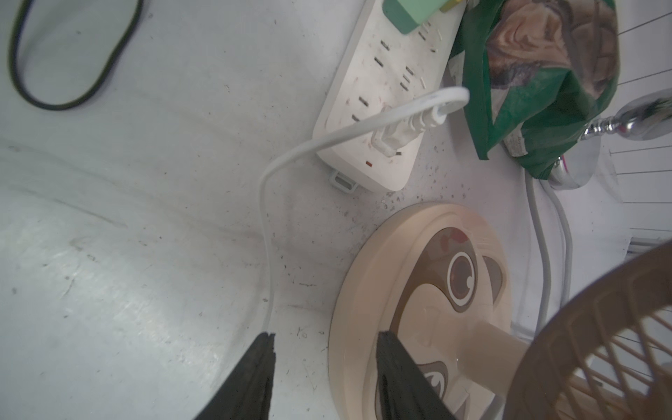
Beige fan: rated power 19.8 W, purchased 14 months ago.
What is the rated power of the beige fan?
19.8 W
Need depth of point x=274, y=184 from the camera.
Roughly 15.6 centimeters
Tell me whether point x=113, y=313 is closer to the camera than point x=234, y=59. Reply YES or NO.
YES
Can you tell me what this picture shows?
It shows a view down onto a scuffed white surface, with a white power strip, a cord plugged into it, a green and brown package, and a beige fan whose base has an animal face on it, with dark gripper fingers at the bottom edge.
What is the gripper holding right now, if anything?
Nothing, it looks empty.
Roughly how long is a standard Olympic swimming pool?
50 metres
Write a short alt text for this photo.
A robot gripper above a white surface with a power strip and a fan with a cartoon face on its base.
